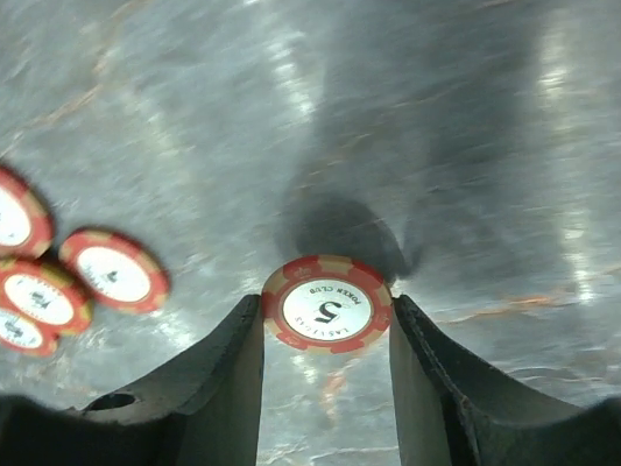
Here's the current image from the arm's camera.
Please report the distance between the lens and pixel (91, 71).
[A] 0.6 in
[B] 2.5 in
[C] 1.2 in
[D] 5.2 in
D
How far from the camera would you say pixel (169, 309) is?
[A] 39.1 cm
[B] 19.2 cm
B
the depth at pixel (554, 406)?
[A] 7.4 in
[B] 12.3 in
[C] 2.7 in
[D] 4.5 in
C
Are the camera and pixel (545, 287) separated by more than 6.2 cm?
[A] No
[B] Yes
B
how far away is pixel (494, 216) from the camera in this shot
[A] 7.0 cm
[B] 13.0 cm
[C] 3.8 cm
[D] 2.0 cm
B
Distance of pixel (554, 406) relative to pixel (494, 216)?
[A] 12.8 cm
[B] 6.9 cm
B
